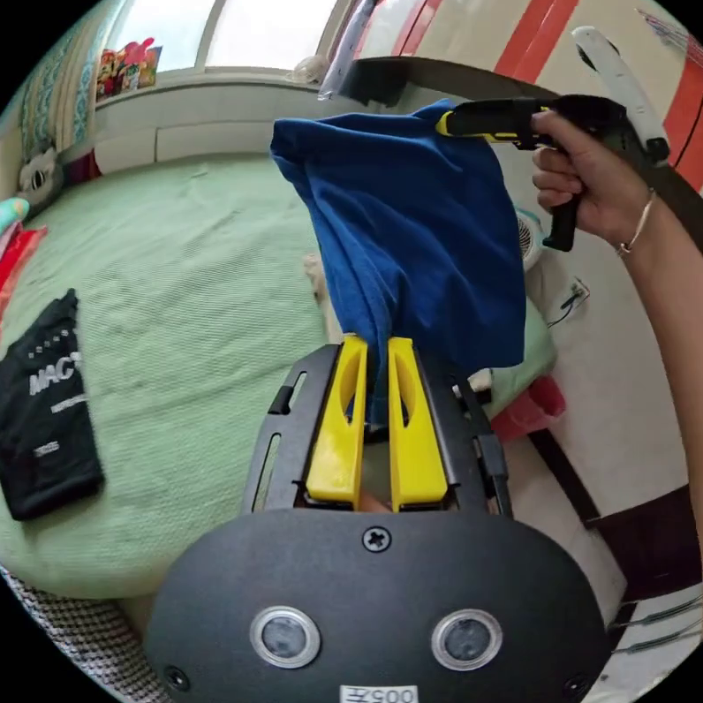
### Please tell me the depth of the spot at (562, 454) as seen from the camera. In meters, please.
0.901 m.

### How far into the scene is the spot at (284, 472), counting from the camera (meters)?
0.068 m.

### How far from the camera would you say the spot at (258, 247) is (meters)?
0.582 m.

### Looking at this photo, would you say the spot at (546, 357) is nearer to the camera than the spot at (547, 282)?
Yes.

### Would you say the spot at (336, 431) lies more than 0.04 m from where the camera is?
Yes.

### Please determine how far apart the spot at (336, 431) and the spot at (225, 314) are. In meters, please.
0.447 m.

